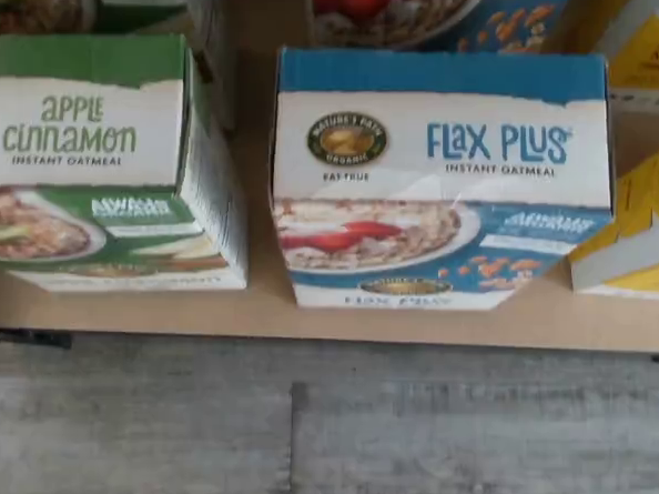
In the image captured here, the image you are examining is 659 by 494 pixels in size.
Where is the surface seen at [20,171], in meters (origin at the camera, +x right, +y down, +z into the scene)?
(-0.112, -0.027, 0.244)

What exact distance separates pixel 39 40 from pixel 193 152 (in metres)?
0.071

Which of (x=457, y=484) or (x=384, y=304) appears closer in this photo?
(x=384, y=304)

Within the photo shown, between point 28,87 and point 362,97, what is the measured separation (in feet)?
0.409

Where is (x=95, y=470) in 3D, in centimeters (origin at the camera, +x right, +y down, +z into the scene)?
(-17.3, 16.5, 49.6)

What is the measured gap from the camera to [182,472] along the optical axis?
49.5 cm

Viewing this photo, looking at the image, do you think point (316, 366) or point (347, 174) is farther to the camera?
point (316, 366)

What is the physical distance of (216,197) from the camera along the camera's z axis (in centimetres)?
31.4

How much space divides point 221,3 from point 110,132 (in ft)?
0.587

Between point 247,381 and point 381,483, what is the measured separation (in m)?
0.124

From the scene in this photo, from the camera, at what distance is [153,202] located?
247mm

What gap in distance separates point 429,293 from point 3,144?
219 mm

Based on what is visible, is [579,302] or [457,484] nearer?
[579,302]

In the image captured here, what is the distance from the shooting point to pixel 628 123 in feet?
1.510

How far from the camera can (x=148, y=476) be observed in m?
0.494

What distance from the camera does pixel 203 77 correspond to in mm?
381

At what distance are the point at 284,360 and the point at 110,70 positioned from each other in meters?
0.301

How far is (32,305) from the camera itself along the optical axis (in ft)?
1.444

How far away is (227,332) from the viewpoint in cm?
43.7

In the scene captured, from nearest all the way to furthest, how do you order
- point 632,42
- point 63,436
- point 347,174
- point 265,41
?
point 347,174 → point 632,42 → point 265,41 → point 63,436

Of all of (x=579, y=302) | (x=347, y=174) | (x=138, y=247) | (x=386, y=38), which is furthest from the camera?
(x=579, y=302)

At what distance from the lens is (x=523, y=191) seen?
23.9 centimetres

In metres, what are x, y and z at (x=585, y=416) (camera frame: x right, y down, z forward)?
(0.189, 0.126, 0.497)
